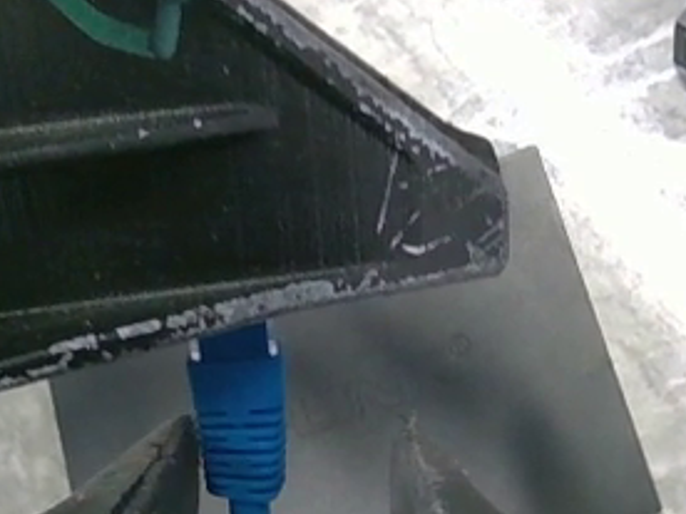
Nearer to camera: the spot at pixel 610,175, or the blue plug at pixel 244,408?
The blue plug at pixel 244,408.
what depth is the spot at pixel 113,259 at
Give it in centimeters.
11.8 centimeters.
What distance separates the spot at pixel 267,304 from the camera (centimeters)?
11.9 centimeters.
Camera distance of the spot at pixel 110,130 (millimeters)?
110 millimeters.
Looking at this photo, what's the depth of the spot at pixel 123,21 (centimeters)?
11.0 centimeters.
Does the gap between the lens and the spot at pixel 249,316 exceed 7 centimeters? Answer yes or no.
Yes.
